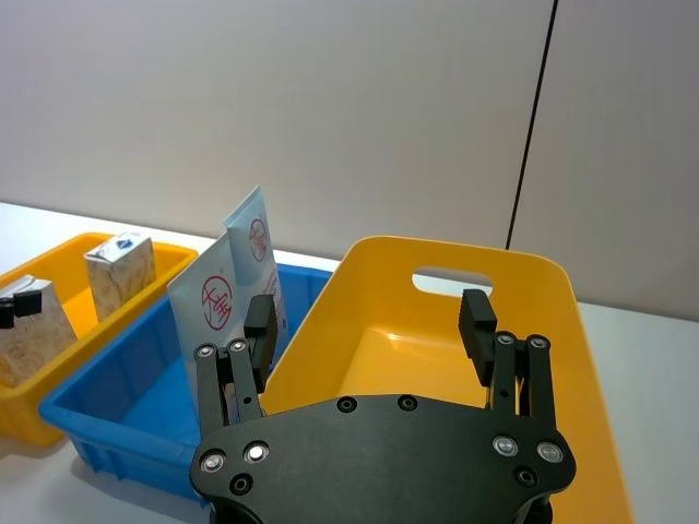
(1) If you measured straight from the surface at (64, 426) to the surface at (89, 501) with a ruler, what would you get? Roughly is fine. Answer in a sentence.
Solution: As the crow flies, the surface at (64, 426) to the surface at (89, 501) is 0.07 m.
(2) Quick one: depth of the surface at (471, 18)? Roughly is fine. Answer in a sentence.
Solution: The surface at (471, 18) is at a depth of 0.42 m.
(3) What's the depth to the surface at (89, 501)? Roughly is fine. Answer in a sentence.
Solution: The surface at (89, 501) lies at roughly 0.32 m from the camera.
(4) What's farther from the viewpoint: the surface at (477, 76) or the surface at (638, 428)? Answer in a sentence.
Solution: Comparing how far the surface at (477, 76) and the surface at (638, 428) are from the camera, the farther is the surface at (477, 76).
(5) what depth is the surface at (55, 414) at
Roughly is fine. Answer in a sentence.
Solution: The surface at (55, 414) appears at a camera distance of 0.30 m.
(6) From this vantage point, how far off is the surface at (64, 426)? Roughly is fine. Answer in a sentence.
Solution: Measured from the camera, the surface at (64, 426) is 0.30 m away.
